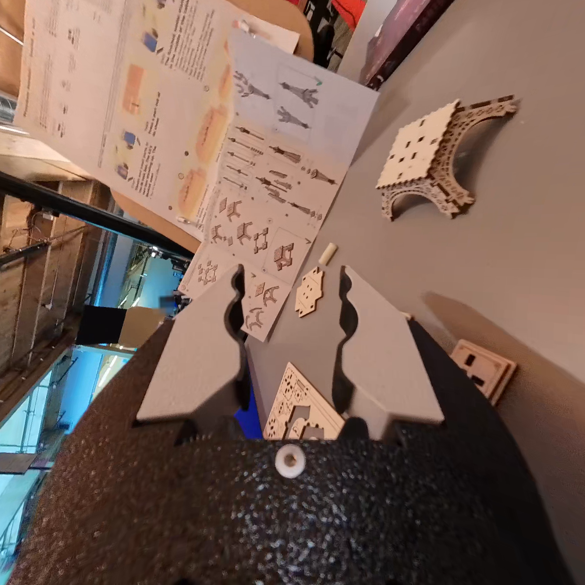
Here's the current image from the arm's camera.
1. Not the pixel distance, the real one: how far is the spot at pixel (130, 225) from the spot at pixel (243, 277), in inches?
about 28.5 inches
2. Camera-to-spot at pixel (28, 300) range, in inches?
about 186.8 inches
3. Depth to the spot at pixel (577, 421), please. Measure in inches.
about 3.4 inches
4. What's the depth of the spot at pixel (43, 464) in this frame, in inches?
about 170.0 inches
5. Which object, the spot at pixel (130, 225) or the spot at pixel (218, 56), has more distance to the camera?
the spot at pixel (130, 225)
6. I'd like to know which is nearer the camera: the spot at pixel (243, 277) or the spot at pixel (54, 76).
the spot at pixel (243, 277)
